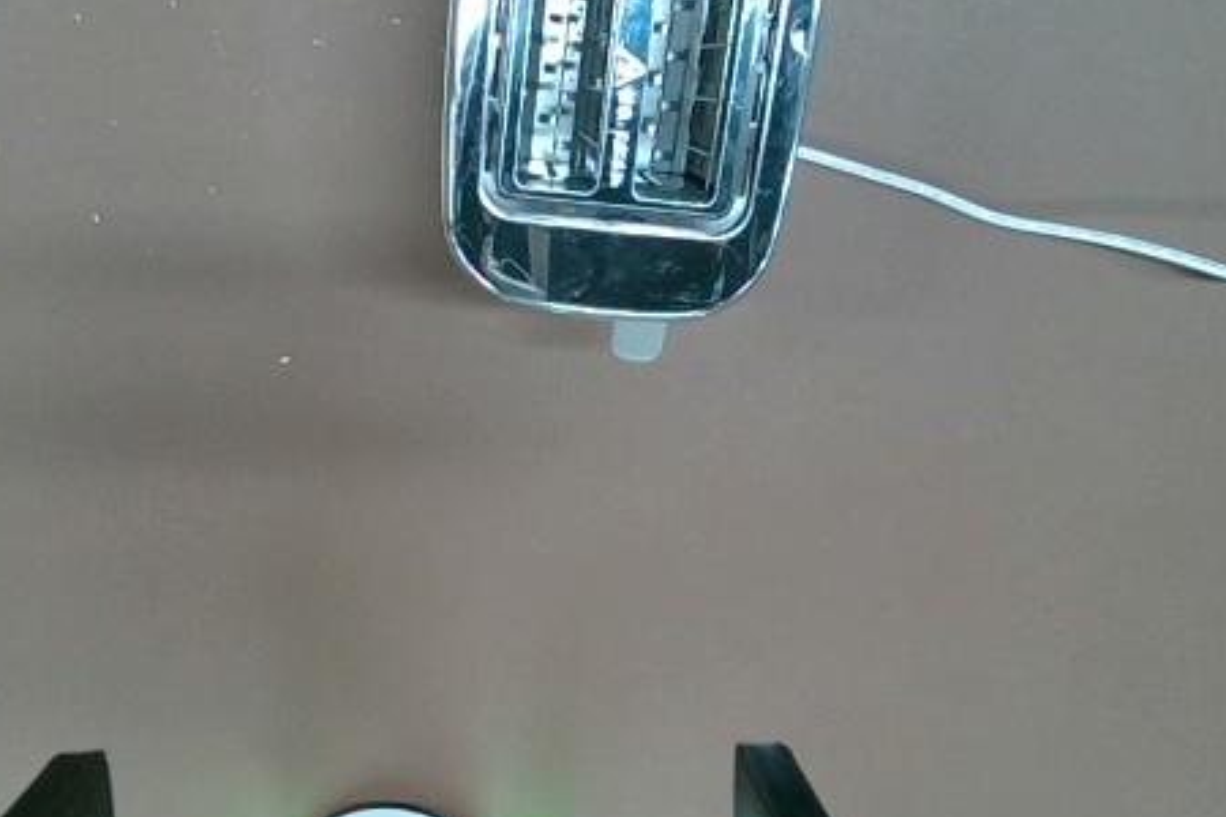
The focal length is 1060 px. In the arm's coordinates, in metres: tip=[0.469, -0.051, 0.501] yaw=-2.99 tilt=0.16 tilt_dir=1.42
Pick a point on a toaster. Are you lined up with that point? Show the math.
Toaster: at (649, 53)
Where the gripper would land: (508, 262)
Gap right in the picture ≈ 0.066 m
Gap up in the picture ≈ 0.117 m
Picture right, in the arm's axes = (cos(yaw), sin(yaw)) = (cos(-2.99), sin(-2.99)) = (-0.989, -0.151)
Picture up, in the arm's axes = (-sin(yaw), cos(yaw)) = (0.151, -0.989)
Move = gap right × picture right + gap up × picture up = 0.066 × (-0.989, -0.151) + 0.117 × (0.151, -0.989) = (-0.048, -0.126) m
New position = tip + move = (0.469, -0.051) + (-0.048, -0.126) = (0.421, -0.177) m
Distance to move = √((-0.048)² + (-0.126)²) = 0.135 m
Lined up (within 0.02 m)? 0.135 ≥ 0.02, so no
